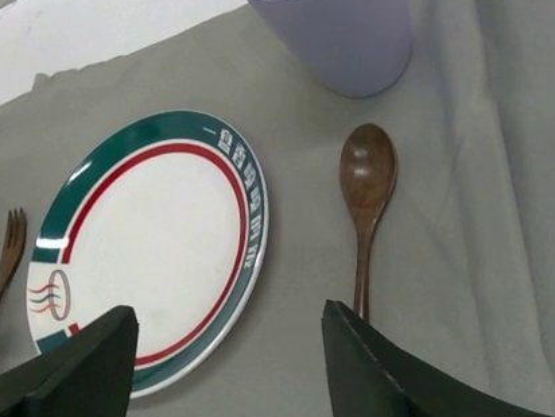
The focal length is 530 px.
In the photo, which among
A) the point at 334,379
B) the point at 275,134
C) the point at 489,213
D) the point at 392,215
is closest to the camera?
the point at 334,379

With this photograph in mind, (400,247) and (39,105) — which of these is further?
(39,105)

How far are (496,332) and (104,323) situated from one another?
0.595 feet

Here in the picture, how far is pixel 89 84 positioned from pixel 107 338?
1.370ft

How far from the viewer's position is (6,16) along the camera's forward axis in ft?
2.09

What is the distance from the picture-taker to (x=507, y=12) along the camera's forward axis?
311 mm

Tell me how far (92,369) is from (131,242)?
0.28 metres

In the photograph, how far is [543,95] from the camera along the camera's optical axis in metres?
0.28

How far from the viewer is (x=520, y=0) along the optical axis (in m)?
0.31

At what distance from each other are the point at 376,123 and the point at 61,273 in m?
0.25

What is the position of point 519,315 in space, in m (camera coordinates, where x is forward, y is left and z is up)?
(0.235, -0.105, -0.047)

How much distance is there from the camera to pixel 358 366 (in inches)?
3.96

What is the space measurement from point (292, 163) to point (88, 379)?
250 mm

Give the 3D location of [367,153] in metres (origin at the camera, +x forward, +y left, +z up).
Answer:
(0.298, -0.049, 0.030)

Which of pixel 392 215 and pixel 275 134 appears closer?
pixel 392 215

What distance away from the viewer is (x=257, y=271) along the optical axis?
0.970 feet

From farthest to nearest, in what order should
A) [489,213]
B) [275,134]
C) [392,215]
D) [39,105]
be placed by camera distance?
[39,105] → [275,134] → [392,215] → [489,213]

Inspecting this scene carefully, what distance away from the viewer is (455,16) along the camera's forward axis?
1.036ft

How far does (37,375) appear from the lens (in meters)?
0.09

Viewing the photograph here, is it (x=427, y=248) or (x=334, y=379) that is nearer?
(x=334, y=379)

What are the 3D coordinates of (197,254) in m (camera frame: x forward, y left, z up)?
(0.342, 0.052, -0.030)

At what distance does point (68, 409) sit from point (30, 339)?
1.102 feet

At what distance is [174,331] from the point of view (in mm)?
323
